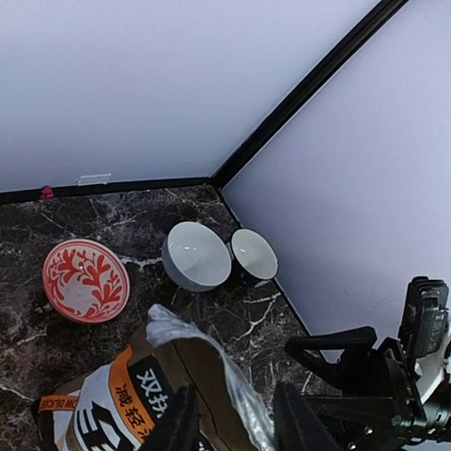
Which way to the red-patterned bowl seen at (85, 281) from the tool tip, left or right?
Left
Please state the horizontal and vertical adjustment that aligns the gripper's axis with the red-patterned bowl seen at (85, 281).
Left by 19.9 cm; down by 14.5 cm
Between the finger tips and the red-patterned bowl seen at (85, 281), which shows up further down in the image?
The finger tips
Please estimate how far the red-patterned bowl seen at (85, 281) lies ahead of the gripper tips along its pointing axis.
27.7 cm
